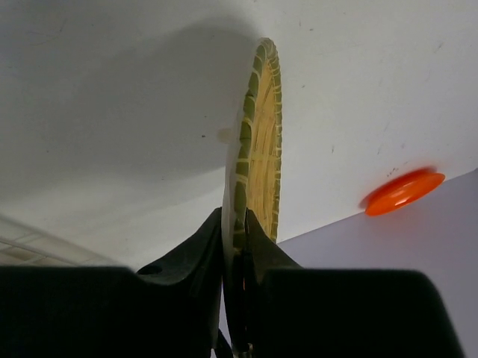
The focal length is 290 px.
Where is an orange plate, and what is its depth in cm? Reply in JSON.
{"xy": [411, 186], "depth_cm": 53.5}
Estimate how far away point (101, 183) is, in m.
0.247
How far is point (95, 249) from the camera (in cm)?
35.1
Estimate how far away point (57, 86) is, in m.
0.161
